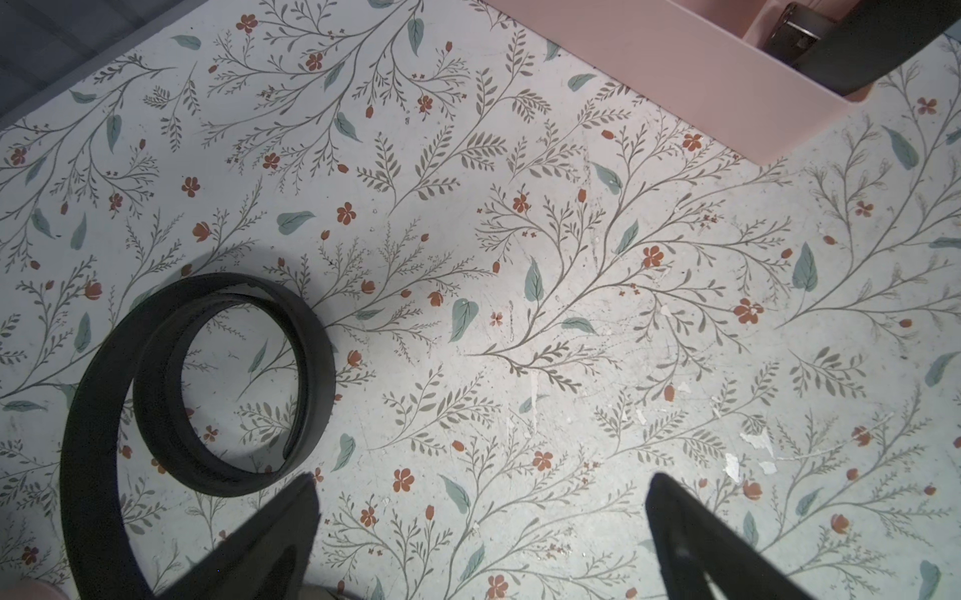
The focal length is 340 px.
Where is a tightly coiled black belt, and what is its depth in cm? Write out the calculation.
Pixel: (141, 355)
Edge pixels: (101, 347), (234, 496)
Apparent size = √((234 − 101)² + (496 − 347)²) = 200 px
Actual size ≈ 14.5 cm
Distance = focal length × actual size / apparent size = 340 × 14.5 / 200 = 24.6 cm
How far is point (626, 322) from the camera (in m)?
0.250
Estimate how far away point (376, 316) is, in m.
0.265
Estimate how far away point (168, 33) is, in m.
0.306
